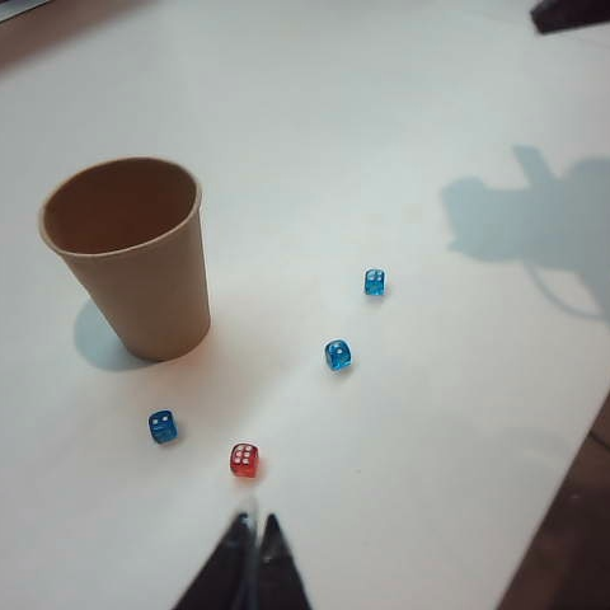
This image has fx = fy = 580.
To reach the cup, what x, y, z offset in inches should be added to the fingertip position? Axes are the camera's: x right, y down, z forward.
(-3.7, -3.3, 8.7)

